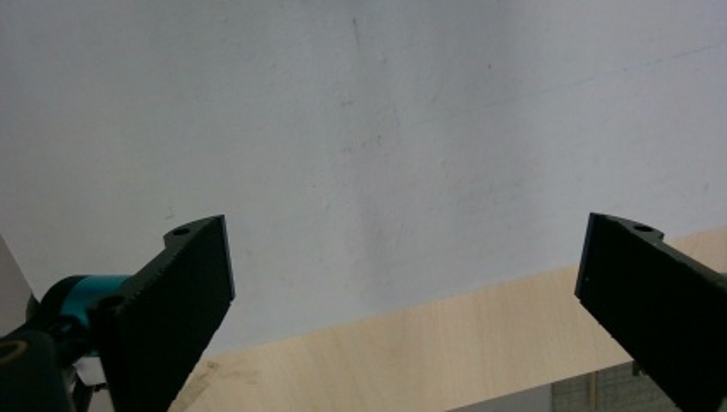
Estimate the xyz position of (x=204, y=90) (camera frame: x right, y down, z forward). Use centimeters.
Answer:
(-9.1, -6.6, 21.4)

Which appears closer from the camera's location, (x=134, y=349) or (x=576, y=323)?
(x=134, y=349)

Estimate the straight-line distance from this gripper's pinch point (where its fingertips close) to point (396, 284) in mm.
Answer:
152

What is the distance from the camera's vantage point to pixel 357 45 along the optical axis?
0.215 meters

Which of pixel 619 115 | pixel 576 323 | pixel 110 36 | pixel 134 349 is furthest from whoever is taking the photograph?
pixel 576 323

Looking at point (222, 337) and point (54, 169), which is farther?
point (222, 337)

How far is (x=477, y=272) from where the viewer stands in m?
0.258

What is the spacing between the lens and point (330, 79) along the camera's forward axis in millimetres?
218

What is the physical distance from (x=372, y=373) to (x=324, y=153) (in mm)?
178

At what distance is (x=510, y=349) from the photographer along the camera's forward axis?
0.298m

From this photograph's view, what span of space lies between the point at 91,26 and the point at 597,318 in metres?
0.265

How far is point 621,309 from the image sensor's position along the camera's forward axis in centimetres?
8.5

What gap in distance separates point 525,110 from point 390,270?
0.134 meters

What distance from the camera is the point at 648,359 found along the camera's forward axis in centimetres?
7.7

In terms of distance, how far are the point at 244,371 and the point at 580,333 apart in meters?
0.268

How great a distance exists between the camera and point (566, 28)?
0.222m

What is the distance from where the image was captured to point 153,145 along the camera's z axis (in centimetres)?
21.9

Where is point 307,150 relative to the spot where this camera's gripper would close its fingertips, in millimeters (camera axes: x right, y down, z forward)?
(-42, -40, 115)

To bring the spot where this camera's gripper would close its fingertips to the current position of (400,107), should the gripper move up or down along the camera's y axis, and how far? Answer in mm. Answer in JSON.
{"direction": "up", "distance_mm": 66}

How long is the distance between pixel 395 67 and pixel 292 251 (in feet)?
0.430

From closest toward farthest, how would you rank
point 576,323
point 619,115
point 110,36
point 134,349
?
point 134,349, point 110,36, point 619,115, point 576,323

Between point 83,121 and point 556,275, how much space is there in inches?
13.02

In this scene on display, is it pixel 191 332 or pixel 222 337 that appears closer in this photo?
pixel 191 332

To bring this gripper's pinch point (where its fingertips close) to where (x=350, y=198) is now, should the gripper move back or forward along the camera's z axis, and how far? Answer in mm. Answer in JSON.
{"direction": "forward", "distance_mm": 125}

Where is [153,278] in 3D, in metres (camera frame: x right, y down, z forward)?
(-0.038, 0.013, 0.068)

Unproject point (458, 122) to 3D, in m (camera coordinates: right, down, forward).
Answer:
(0.059, -0.051, 0.231)

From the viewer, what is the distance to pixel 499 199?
246mm
